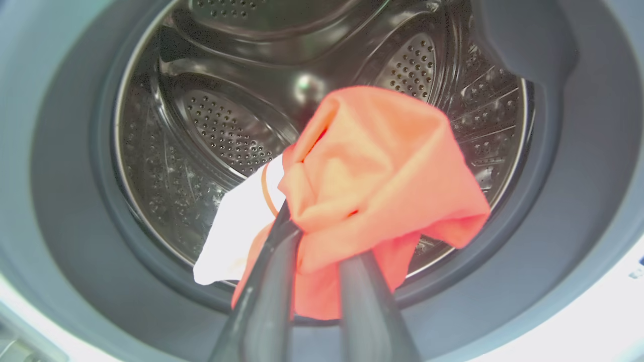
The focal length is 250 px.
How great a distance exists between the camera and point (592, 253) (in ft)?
0.452

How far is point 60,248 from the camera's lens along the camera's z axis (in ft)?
0.381

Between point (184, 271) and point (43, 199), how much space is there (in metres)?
0.146

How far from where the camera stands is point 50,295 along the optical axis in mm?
130

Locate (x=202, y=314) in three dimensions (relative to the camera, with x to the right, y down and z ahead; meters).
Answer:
(-0.101, 0.121, 0.212)

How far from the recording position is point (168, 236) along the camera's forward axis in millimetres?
220

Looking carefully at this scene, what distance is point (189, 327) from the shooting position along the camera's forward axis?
19.4 cm

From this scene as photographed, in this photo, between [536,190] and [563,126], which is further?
[536,190]

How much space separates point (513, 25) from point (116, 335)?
28.6 cm

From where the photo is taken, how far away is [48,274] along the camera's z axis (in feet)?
0.395

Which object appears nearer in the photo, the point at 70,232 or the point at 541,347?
the point at 70,232

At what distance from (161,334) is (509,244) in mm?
275

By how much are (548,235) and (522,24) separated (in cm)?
14.2

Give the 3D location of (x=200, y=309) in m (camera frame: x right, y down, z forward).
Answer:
(-0.103, 0.118, 0.213)

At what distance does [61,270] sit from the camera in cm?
12.0

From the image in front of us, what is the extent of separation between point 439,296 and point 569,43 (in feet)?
0.734

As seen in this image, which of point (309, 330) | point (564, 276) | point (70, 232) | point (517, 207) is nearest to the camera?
point (70, 232)

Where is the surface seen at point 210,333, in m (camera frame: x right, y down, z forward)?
(-0.091, 0.133, 0.204)

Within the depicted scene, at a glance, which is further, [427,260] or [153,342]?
[427,260]

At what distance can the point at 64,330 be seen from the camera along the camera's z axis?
0.490 feet

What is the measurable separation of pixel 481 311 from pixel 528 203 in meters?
0.097

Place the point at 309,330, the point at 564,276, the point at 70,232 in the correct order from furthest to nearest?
1. the point at 309,330
2. the point at 564,276
3. the point at 70,232

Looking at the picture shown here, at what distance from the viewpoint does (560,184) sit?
0.521 ft
